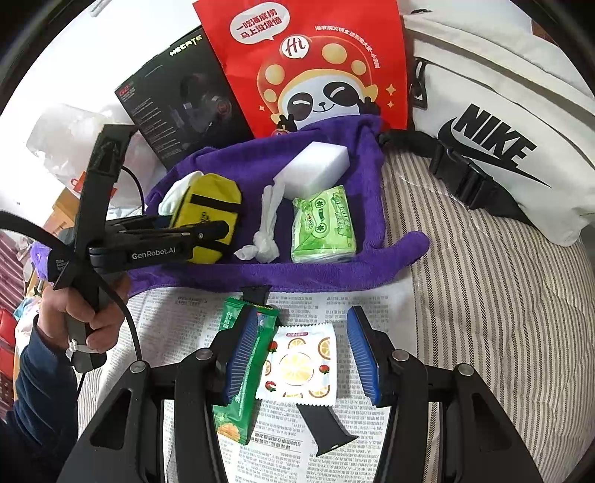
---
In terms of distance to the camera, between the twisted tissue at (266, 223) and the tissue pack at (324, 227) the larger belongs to the twisted tissue.
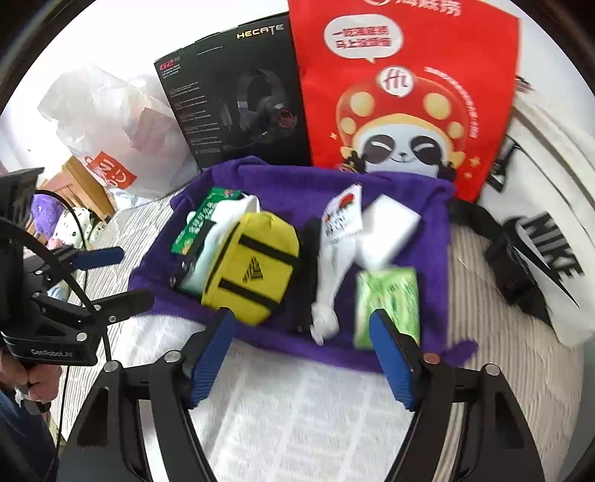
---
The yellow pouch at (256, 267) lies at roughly 0.216 m from the camera.
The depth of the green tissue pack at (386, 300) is 0.175 m.
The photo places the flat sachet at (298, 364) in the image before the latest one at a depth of 0.156 m.
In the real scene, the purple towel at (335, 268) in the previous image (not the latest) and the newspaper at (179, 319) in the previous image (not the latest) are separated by 0.177 m, point to point.
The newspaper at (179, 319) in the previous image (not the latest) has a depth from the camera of 0.215 m.
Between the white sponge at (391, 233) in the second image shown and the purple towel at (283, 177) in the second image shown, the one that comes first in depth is the white sponge.
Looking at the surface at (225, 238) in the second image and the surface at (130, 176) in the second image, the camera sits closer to the surface at (225, 238) in the second image.
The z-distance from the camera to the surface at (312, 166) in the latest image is 0.297 m.
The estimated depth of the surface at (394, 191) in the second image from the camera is 0.245 m.
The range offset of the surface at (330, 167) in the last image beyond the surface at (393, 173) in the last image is 0.042 m.
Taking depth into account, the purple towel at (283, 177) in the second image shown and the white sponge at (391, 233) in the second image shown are 0.160 m apart.
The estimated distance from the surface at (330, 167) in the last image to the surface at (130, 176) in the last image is 0.324 m.
